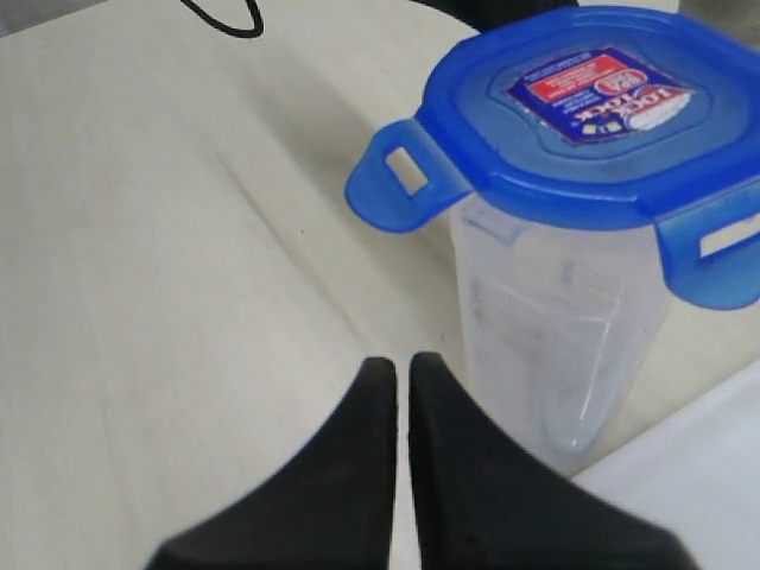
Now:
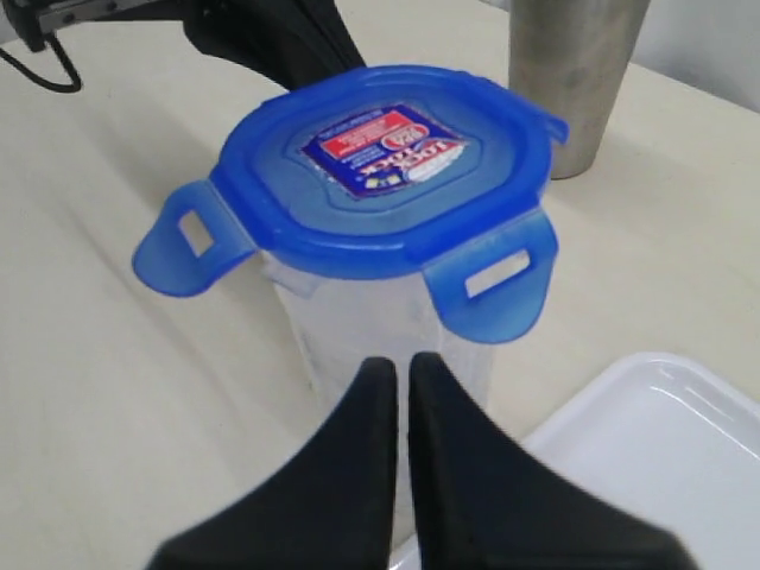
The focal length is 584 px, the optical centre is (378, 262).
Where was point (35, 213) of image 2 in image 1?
[185, 151]
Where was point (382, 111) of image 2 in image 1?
[591, 54]
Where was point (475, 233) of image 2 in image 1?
[711, 188]
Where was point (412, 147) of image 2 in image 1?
[630, 94]
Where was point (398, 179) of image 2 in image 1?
[619, 127]
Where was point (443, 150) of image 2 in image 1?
[667, 98]
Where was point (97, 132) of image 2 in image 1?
[241, 77]
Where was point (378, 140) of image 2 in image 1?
[590, 85]
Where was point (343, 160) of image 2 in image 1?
[554, 104]
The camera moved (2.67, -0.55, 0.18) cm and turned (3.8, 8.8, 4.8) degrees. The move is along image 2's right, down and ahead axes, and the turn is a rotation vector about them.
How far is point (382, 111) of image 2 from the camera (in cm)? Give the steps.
In image 1: (591, 54)
Lens distortion: small
Corrected for the turn = (591, 54) rotated by (-3.8, -8.8, -4.8) degrees = (476, 92)
Disparity in x = 476 - 382 = 94 px
Pixels from centre = 476 - 378 = 98 px
Depth = (focal length · move right - pixels from centre · move ahead) / disparity = (584 · 2.67 - 98 · 0.18) / 94 = (1559.28 - 17.64) / 94 = 1541.64 / 94 = 16.4 cm
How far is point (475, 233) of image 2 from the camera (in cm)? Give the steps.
In image 1: (711, 188)
Lens distortion: small
Corrected for the turn = (711, 188) rotated by (-3.8, -8.8, -4.8) degrees = (594, 209)
Disparity in x = 594 - 475 = 119 px
Pixels from centre = 594 - 378 = 216 px
Depth = (focal length · move right - pixels from centre · move ahead) / disparity = (584 · 2.67 - 216 · 0.18) / 119 = (1559.28 - 38.88) / 119 = 1520.4 / 119 = 12.8 cm
